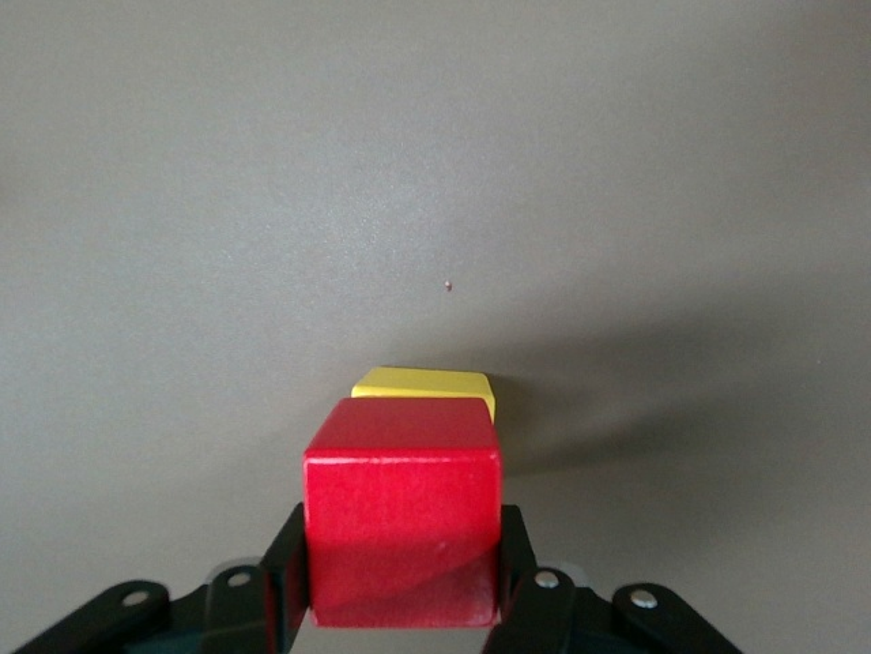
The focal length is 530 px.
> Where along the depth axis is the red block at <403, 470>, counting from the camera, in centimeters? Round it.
13 cm
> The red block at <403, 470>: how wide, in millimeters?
48 mm
